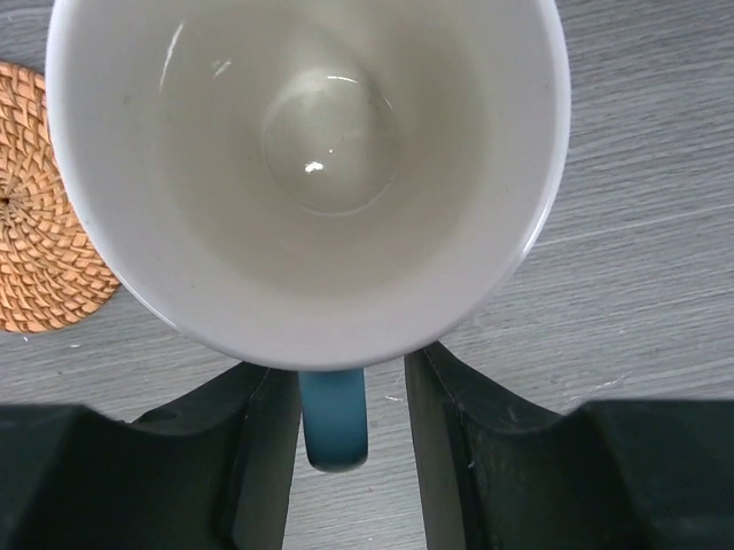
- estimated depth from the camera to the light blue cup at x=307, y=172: 0.163 m
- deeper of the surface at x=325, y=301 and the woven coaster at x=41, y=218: The woven coaster at x=41, y=218
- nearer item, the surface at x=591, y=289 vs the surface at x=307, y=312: The surface at x=307, y=312
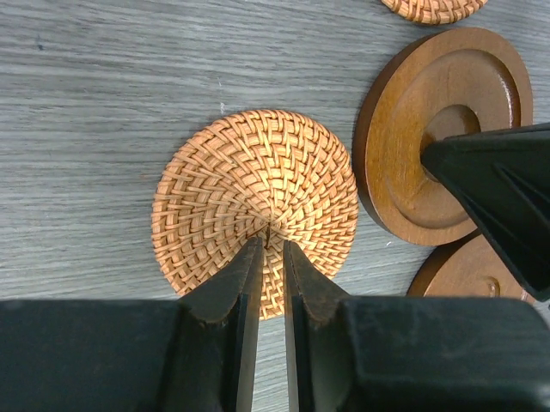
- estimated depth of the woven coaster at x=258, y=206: 0.145 m
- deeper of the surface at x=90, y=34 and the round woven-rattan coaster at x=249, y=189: The round woven-rattan coaster at x=249, y=189
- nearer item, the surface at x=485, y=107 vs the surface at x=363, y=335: The surface at x=363, y=335
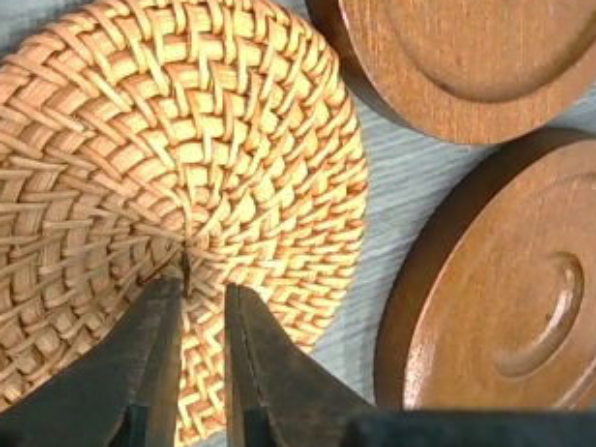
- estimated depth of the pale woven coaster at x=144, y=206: 0.138 m
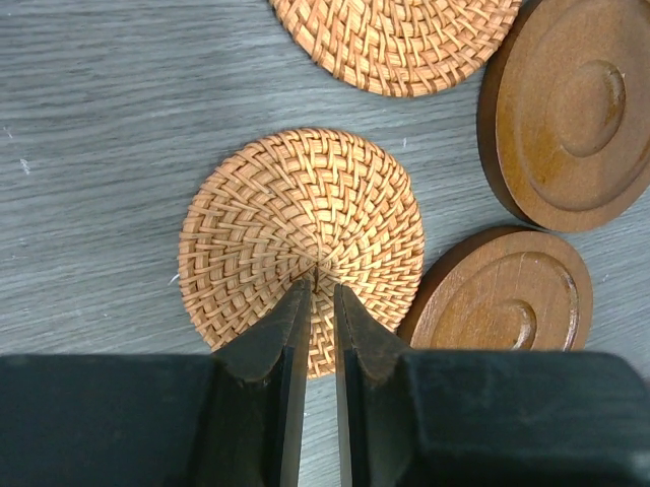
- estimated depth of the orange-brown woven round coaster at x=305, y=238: 0.144 m
